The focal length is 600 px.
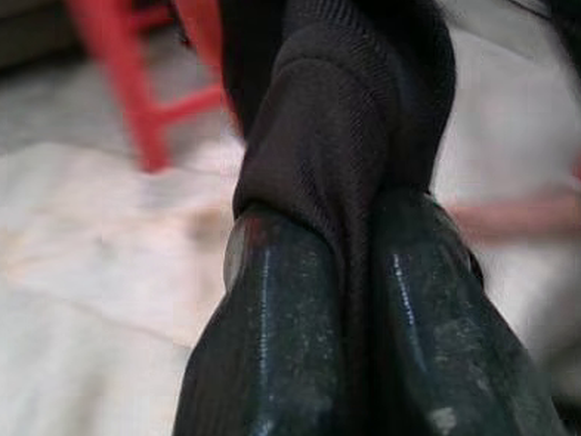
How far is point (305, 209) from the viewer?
0.226 feet

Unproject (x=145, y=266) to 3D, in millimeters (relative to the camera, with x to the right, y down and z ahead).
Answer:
(-245, 81, 1012)

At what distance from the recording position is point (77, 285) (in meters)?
0.999

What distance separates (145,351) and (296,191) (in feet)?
2.972

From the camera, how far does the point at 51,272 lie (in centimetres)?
101.8

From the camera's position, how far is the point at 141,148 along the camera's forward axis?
1097mm

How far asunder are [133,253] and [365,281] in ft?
3.286

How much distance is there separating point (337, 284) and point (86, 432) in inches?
35.51

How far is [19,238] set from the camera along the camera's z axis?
3.493 ft

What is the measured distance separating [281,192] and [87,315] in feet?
3.167

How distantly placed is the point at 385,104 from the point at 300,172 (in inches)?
0.79

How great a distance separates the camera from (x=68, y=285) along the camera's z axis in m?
1.000

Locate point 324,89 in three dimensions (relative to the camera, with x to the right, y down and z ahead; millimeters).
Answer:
(5, -17, 80)

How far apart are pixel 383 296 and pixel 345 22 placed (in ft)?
0.149

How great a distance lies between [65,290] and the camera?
0.997m

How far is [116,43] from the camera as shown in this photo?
3.140 feet

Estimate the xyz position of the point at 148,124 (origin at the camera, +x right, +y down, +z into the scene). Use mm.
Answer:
(-257, -168, 1069)

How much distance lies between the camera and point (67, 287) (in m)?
0.998
